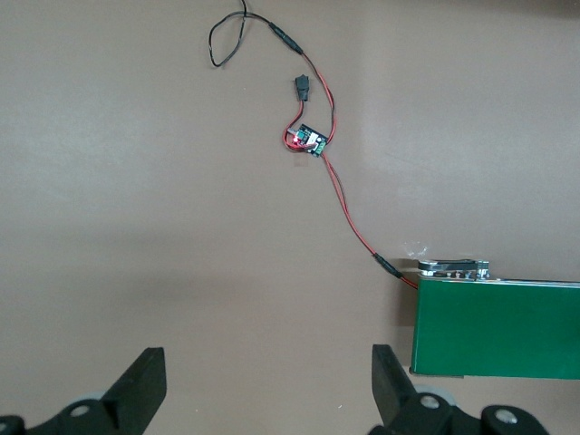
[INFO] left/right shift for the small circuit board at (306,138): 0.032 m right.
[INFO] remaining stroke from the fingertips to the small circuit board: 0.411 m.
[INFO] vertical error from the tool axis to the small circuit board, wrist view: 0.160 m up.
